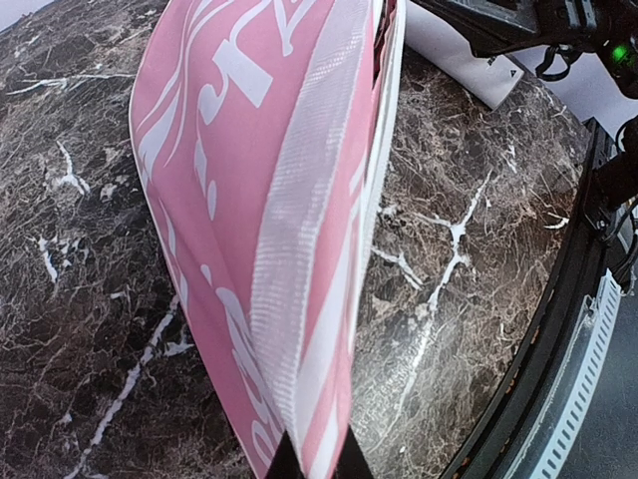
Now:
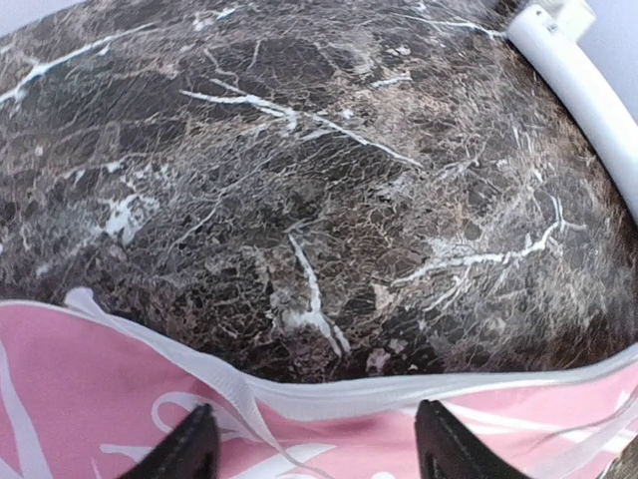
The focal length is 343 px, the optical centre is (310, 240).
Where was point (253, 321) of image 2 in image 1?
[36, 190]
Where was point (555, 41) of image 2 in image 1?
out of view
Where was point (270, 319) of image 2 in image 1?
[45, 186]
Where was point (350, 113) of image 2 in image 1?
[100, 65]
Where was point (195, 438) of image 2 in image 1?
on the gripper
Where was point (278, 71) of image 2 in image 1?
[59, 60]
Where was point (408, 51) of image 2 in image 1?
[154, 11]
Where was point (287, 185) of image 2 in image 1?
[57, 116]
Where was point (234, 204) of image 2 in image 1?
[30, 137]
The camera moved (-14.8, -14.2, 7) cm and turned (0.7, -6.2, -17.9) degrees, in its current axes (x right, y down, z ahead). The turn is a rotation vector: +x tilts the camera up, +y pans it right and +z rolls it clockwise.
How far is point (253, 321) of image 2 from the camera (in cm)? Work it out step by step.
In image 1: (36, 190)
Lens distortion: too large to triangulate
Estimated depth ≈ 16.8 cm
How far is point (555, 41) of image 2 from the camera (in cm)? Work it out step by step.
In image 1: out of view, so can't triangulate
Estimated depth ≈ 27.2 cm
